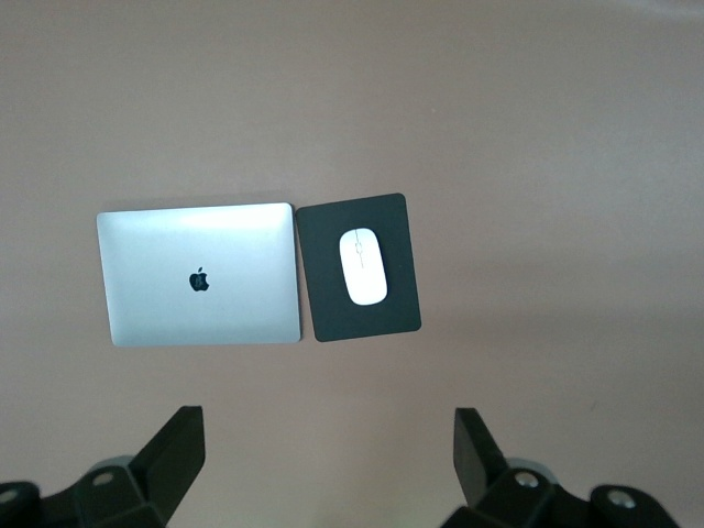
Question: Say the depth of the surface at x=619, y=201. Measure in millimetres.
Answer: 610 millimetres

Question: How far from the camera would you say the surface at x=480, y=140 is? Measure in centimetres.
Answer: 61.0 centimetres

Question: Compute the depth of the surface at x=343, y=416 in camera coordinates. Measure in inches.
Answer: 26.5 inches

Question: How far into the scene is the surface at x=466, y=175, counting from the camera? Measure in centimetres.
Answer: 61.7 centimetres

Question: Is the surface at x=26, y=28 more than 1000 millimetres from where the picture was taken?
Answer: no

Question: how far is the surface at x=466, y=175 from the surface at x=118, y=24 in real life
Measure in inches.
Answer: 21.8 inches

